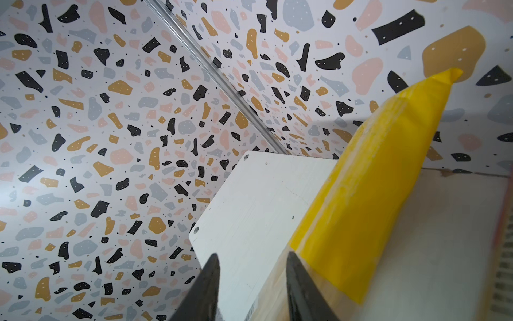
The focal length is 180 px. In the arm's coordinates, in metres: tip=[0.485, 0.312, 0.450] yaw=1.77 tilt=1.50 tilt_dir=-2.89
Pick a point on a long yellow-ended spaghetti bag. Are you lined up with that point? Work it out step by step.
Long yellow-ended spaghetti bag: at (376, 156)
Going straight down, the gripper lands at: (323, 317)
Error right in the picture ~ 0.084 m
Error up in the picture ~ 0.052 m
Picture right, in the arm's axes = (cos(yaw), sin(yaw)) = (cos(1.77), sin(1.77)) = (-0.198, 0.980)
Picture up, in the arm's axes = (-sin(yaw), cos(yaw)) = (-0.980, -0.198)
Move = error right * picture right + error up * picture up = 0.084 * (-0.198, 0.980) + 0.052 * (-0.980, -0.198) = (-0.068, 0.072) m
New position = tip + move = (0.485, 0.312) + (-0.068, 0.072) = (0.417, 0.384) m
Length of the move = sqrt((-0.068)**2 + 0.072**2) = 0.099 m
Lined up (within 0.02 m)? 0.099 >= 0.02, so no
